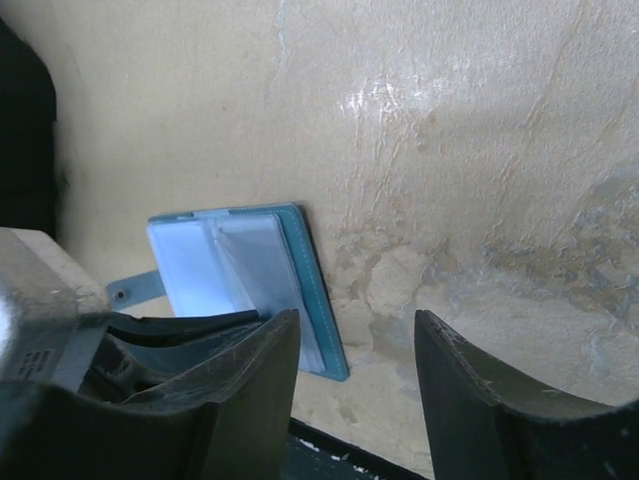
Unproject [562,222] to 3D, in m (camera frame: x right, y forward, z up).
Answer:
(0.081, 0.136, 0.006)

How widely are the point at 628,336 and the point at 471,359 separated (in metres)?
0.080

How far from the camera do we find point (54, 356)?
4.27 inches

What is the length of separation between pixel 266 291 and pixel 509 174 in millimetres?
154

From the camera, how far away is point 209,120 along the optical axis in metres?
0.250

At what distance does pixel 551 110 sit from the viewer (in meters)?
0.128

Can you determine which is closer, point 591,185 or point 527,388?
point 527,388

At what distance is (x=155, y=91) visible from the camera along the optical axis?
0.911 ft

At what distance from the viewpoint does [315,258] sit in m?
0.224

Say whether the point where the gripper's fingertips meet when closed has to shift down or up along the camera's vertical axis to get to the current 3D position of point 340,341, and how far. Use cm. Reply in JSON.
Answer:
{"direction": "down", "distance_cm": 2.7}

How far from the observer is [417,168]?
168mm

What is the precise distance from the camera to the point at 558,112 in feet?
0.417

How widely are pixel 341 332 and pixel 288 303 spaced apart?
3.4 centimetres

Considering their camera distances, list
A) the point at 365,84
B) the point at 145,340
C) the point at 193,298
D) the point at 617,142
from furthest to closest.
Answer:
the point at 193,298 > the point at 145,340 > the point at 365,84 > the point at 617,142

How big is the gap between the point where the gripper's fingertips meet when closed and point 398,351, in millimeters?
72

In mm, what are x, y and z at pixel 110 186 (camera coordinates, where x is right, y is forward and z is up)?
(-170, 371, 44)

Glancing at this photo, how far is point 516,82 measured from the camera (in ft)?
0.436

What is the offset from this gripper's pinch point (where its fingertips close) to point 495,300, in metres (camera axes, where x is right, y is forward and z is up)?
(0.057, 0.016, 0.005)

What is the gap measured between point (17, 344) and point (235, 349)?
0.046 m

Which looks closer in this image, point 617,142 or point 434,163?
point 617,142

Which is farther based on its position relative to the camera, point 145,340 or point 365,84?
point 145,340

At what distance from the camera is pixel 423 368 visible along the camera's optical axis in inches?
4.63

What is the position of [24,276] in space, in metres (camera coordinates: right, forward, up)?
(-0.066, 0.103, -0.008)

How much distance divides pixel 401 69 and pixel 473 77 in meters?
0.029

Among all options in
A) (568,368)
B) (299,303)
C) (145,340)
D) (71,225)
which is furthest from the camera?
(71,225)

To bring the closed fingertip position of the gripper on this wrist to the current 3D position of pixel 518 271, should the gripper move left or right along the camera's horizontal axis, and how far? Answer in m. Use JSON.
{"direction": "right", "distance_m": 0.061}

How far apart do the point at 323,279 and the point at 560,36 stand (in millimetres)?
150
